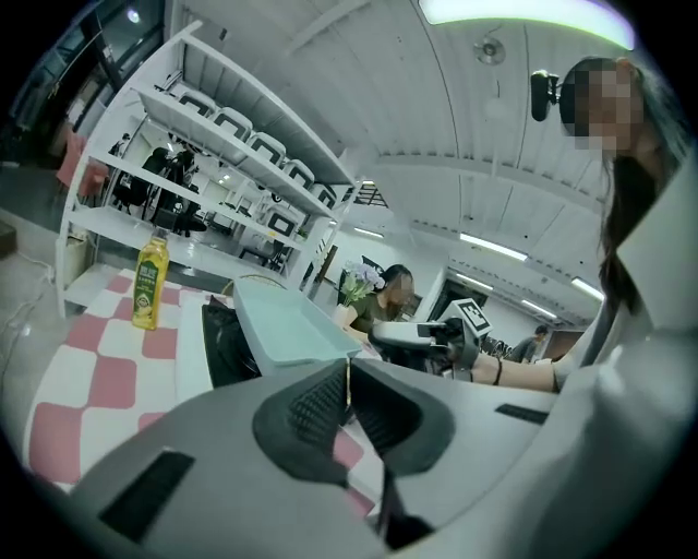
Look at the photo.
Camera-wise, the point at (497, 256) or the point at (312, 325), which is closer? the point at (312, 325)
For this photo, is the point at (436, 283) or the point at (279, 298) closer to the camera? the point at (279, 298)
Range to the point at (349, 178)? about 1.48 metres
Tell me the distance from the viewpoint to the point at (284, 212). about 1.35 metres
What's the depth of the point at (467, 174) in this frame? about 1.50 metres
